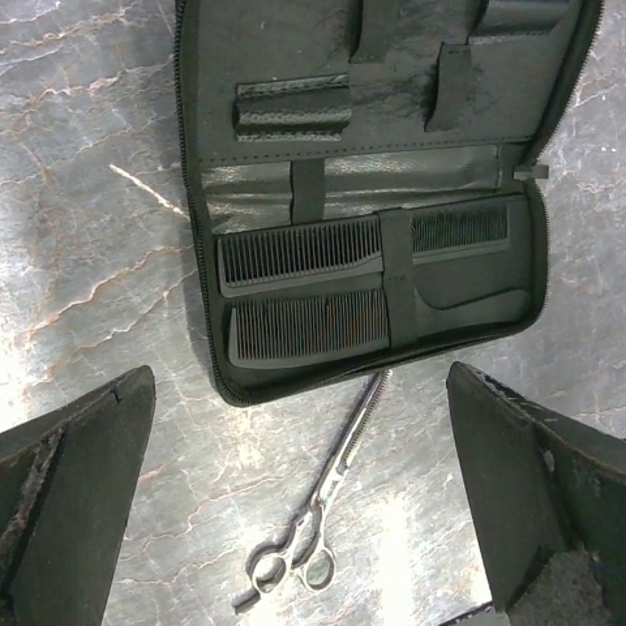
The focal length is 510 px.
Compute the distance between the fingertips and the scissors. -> 20.6 centimeters
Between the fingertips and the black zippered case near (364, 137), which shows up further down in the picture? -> The fingertips
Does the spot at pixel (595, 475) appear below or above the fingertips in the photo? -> Below
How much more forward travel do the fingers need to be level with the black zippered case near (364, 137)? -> 14.9 centimeters
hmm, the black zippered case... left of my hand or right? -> Right
